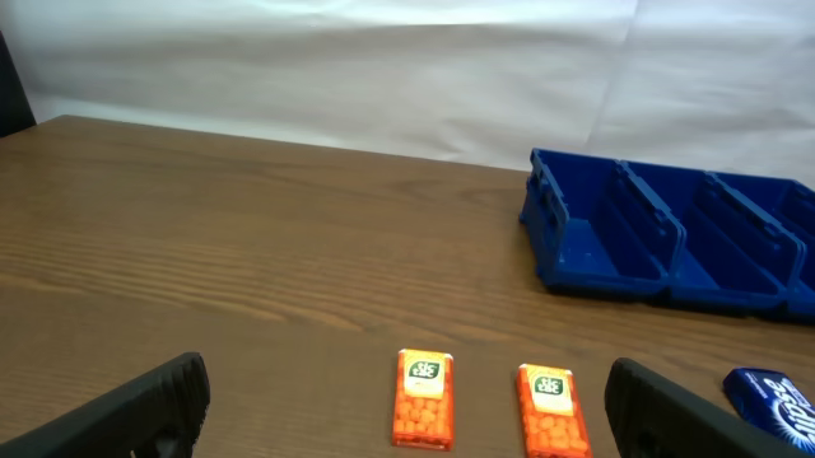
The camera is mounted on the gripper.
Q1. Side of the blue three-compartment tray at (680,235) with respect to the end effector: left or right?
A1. right

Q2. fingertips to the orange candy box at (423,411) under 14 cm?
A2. no

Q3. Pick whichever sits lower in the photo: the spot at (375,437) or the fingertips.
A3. the spot at (375,437)

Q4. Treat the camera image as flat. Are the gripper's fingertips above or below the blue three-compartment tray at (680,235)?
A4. below

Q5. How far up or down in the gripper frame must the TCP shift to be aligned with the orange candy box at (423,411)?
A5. down: 141 mm

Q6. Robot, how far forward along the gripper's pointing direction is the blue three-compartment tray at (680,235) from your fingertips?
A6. approximately 246 mm

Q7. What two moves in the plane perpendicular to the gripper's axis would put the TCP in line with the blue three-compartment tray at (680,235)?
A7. right: 218 mm, down: 82 mm

